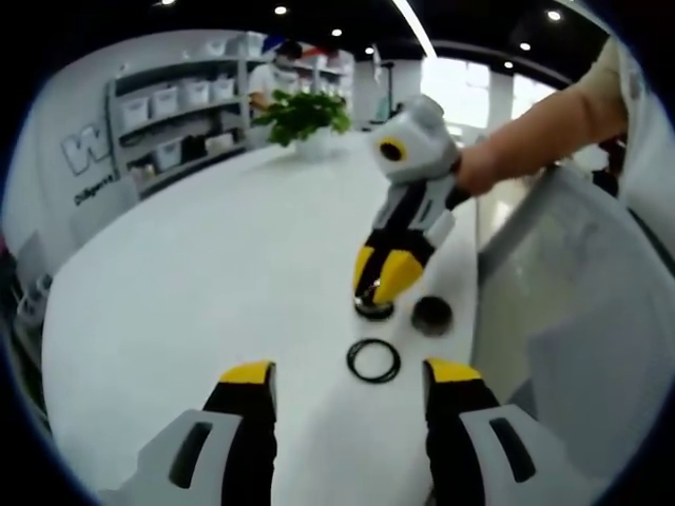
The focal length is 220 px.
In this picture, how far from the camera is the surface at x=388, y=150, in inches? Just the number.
8
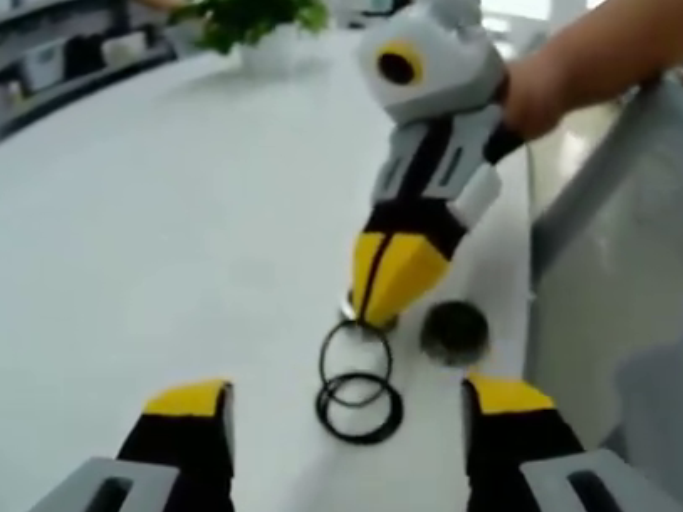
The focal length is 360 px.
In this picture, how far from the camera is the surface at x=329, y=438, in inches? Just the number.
7
